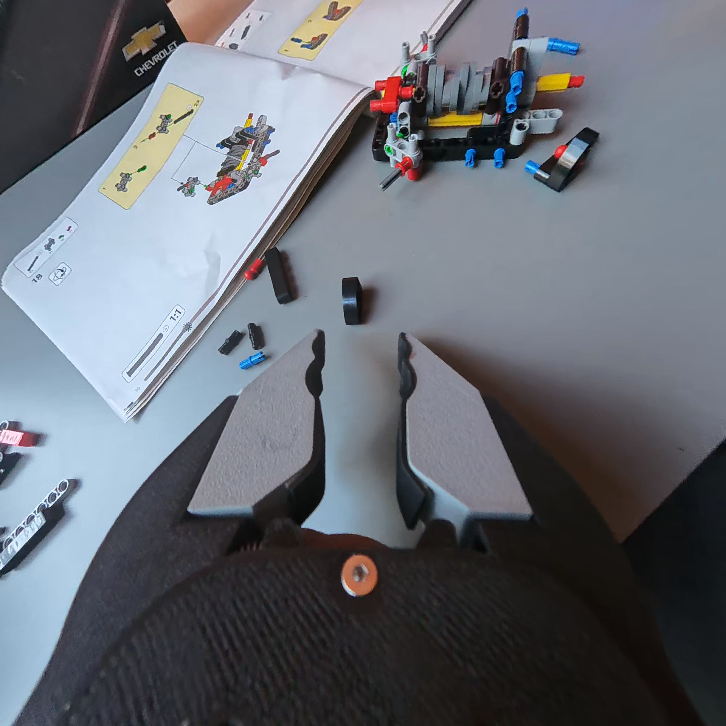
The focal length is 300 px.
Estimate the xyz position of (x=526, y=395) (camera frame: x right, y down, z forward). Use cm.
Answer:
(7.6, 1.5, 14.1)

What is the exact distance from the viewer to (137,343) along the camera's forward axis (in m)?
0.195

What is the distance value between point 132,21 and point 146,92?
45 mm

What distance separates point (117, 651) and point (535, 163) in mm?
234

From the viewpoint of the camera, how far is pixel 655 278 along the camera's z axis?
0.471 feet

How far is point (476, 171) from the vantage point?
18.2 centimetres

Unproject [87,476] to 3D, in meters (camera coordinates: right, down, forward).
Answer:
(-0.160, 0.066, 0.177)

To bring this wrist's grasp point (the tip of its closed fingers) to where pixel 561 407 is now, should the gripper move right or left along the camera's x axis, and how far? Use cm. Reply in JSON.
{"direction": "right", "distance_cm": 8.9}

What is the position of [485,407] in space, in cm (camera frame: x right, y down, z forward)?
(3.6, 1.3, 9.0)

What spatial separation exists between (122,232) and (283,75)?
16.5 cm

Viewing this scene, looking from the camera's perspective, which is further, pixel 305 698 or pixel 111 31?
pixel 111 31

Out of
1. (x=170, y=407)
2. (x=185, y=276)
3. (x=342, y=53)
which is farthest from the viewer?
(x=342, y=53)

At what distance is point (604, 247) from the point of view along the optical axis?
0.502 feet

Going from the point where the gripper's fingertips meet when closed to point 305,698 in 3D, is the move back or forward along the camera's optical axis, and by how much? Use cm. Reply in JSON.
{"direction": "back", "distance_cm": 11.4}

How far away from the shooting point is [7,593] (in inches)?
6.52

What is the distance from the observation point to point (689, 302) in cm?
13.8

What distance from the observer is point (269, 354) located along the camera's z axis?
0.176 m

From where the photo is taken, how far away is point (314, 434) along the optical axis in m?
0.080

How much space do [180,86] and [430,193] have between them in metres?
0.232

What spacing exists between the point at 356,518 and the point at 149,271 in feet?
0.687

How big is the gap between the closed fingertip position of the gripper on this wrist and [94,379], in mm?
178

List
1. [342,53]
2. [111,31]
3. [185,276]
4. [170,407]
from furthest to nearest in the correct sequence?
[111,31] > [342,53] > [185,276] > [170,407]

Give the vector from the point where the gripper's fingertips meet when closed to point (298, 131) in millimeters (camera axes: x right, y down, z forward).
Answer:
(-43, -142, 53)

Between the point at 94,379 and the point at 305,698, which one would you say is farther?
the point at 94,379

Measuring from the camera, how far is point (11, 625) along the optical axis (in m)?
0.160

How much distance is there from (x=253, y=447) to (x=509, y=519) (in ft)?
0.198

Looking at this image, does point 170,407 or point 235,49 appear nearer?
point 170,407
